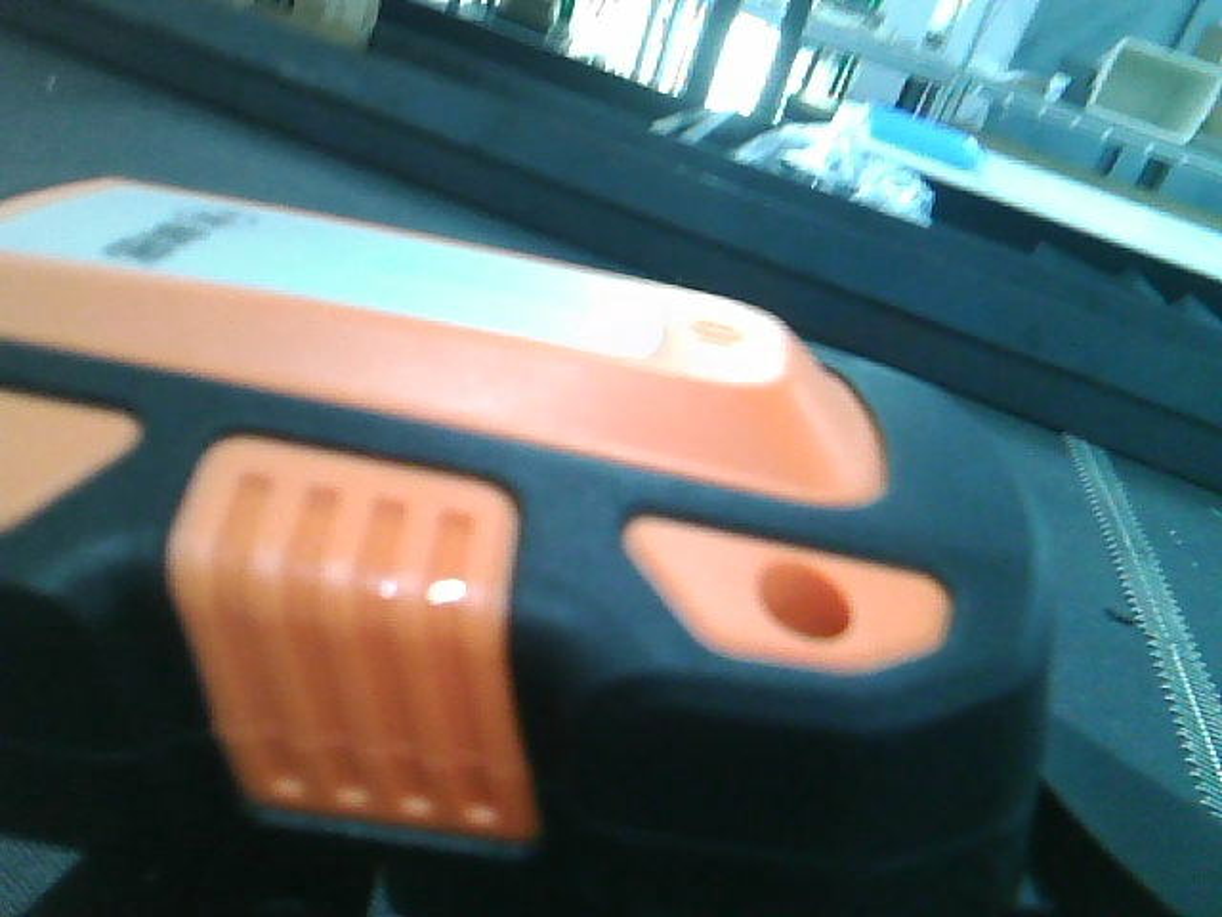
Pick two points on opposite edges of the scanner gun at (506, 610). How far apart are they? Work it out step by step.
Actual span ≈ 6.0 cm
Edge pixels: (478, 862), (545, 262)
Span in the image = sqrt((545 - 478)^2 + (862 - 262)^2) = 604 px
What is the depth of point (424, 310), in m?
0.082
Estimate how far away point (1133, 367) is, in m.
0.615
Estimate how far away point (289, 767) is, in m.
0.064
